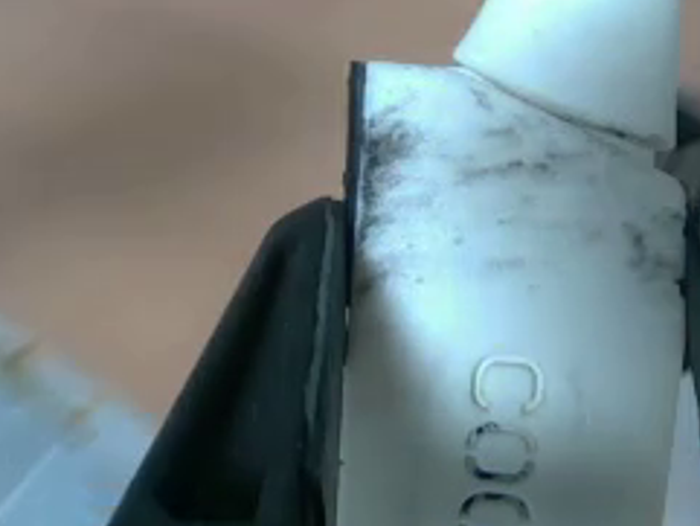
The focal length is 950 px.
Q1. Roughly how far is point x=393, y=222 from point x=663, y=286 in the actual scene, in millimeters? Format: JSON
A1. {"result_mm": 39}

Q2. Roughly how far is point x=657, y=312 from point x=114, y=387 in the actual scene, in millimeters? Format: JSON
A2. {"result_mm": 482}

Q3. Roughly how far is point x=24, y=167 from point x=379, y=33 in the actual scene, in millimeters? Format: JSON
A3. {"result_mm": 280}

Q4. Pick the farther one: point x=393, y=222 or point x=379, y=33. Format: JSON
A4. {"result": "point x=379, y=33"}

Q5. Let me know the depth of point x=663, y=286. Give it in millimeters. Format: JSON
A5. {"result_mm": 131}

